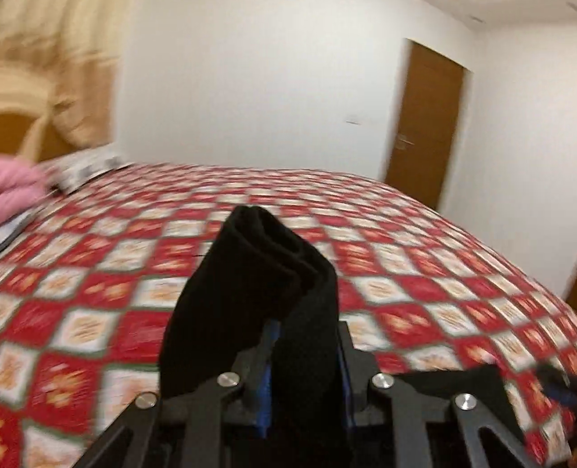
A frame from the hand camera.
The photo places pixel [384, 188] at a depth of 4.3 ft.
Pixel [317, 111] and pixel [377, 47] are 3.1 ft apart.
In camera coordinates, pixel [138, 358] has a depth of 0.8 ft.
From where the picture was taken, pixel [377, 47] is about 6.9 ft away.
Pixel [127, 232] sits 1.8 ft from the camera.
